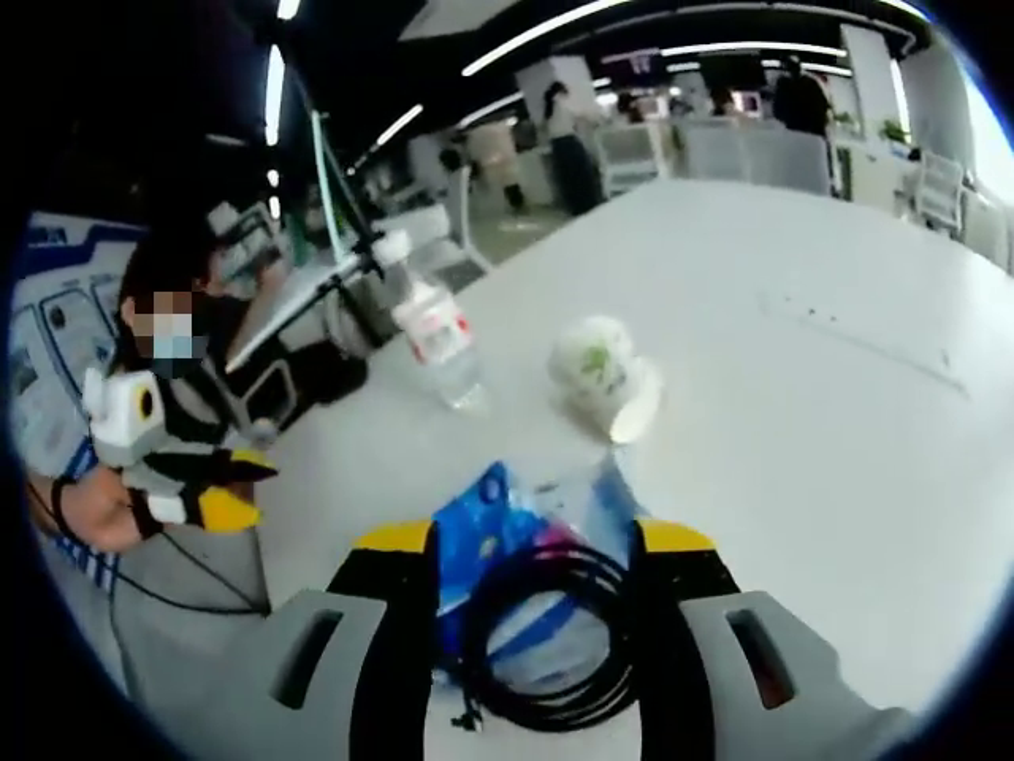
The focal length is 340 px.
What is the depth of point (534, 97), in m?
2.966
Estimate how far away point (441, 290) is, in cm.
26.8
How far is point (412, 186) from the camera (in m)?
3.961
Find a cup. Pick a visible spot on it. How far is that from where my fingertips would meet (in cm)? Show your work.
Where the fingertips would meet: pixel (551, 508), depth ≈ 12.8 cm
Cup: pixel (610, 384), depth ≈ 21.2 cm
Forward = object depth − fingertip depth = 21.2 − 12.8 = 8.4 cm
Right of the fingertips ≈ 4.5 cm
Down from the fingertips ≈ -4.7 cm
Total distance = √(forward² + right² + down²) = √(8.4² + 4.5² + (-4.7)²) = 10.6 cm
